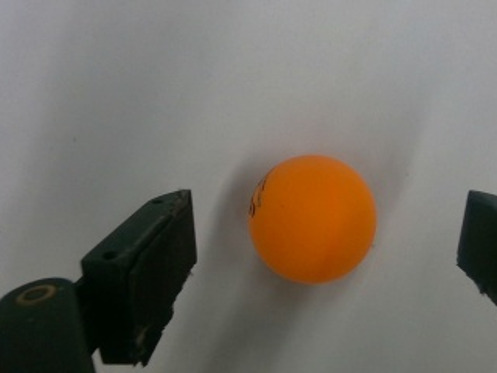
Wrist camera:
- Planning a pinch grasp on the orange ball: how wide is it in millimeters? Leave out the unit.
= 39
